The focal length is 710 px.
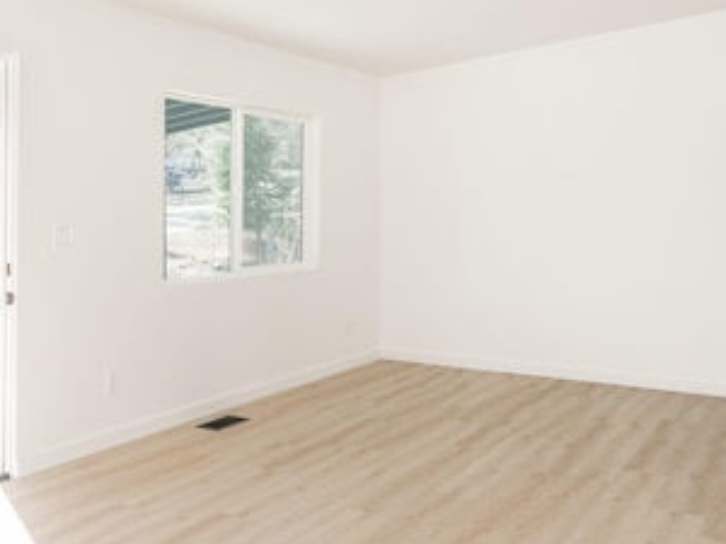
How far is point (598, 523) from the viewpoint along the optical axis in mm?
3266

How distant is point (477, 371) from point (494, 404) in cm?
102

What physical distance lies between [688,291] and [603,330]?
654 millimetres

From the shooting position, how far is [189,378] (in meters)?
4.57

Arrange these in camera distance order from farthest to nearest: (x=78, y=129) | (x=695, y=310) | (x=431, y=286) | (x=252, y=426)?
(x=431, y=286) → (x=695, y=310) → (x=252, y=426) → (x=78, y=129)

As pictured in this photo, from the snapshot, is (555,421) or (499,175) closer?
(555,421)

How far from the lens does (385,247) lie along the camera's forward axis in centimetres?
660

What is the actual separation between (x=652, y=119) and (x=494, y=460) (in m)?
2.88

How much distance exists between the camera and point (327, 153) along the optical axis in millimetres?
5854

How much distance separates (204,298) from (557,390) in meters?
2.67

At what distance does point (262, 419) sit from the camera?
4637 millimetres

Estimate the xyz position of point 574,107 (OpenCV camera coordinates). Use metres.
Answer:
(1.62, -1.30, 5.62)

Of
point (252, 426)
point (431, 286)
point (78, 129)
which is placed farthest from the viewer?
point (431, 286)

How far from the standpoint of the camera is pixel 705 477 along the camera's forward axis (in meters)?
3.83

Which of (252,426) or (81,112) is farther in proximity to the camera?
(252,426)

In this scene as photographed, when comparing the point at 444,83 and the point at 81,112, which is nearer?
the point at 81,112

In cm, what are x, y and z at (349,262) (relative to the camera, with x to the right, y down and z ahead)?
(-14, -11, 619)

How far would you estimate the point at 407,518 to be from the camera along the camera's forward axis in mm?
3248

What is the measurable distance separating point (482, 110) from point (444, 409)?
253cm

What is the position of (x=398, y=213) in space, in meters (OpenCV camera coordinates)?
(0.29, -0.55, 6.49)

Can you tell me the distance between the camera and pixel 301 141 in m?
5.80

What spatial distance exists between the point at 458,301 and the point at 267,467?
2.88 meters

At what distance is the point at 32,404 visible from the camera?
3576 mm
